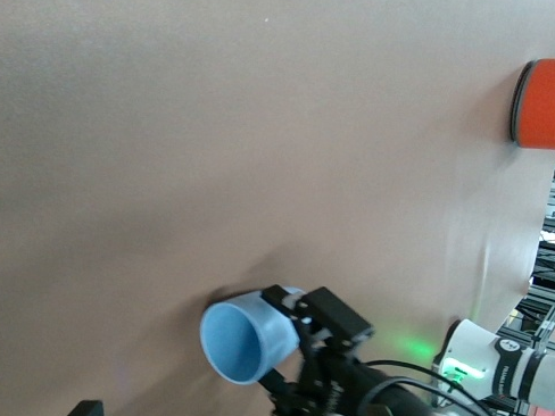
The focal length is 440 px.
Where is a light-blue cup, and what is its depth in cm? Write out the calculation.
Pixel: (262, 342)
Edges: (212, 304), (274, 366)
Apparent span = √((274 - 212)² + (366 - 304)²) = 88 px
Actual span ≈ 8.0 cm
Distance = focal length · actual span / apparent span = 440 · 8.0 / 88 = 40.0 cm
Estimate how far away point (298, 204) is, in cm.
48.8
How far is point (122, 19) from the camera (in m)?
0.297
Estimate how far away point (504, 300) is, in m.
1.339
